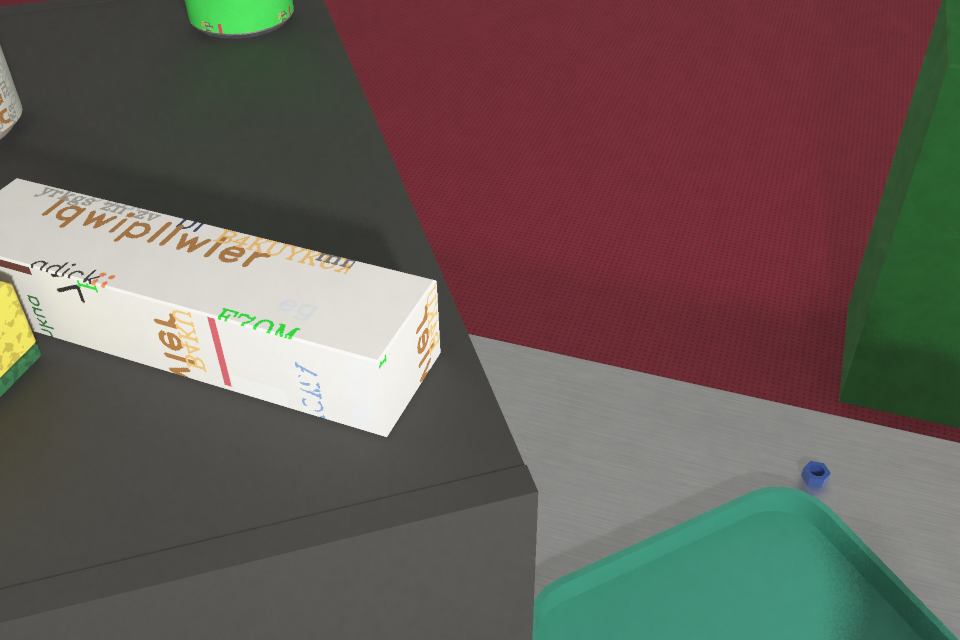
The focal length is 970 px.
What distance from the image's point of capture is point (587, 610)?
72.2 centimetres

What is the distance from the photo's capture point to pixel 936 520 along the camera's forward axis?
0.78m

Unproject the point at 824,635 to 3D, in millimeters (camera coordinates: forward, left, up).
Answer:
(704, -250, -229)

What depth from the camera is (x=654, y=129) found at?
2.85 meters

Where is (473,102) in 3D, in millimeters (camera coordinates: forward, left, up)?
(2983, 20, 670)

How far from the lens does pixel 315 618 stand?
1.105 ft

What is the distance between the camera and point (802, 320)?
2191 mm

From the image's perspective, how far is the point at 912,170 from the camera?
1651mm

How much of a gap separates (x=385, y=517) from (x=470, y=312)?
1909mm

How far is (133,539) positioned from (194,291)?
90mm

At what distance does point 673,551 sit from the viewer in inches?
29.95

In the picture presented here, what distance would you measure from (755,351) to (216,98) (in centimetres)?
175.2

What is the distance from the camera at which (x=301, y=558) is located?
1.030 ft

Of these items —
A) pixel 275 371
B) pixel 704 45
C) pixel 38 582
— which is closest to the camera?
pixel 38 582

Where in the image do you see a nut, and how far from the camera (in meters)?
[818,470], 0.819 meters

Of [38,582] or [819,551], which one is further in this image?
[819,551]

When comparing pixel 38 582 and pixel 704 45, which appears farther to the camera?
pixel 704 45

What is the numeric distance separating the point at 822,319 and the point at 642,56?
53.44 inches
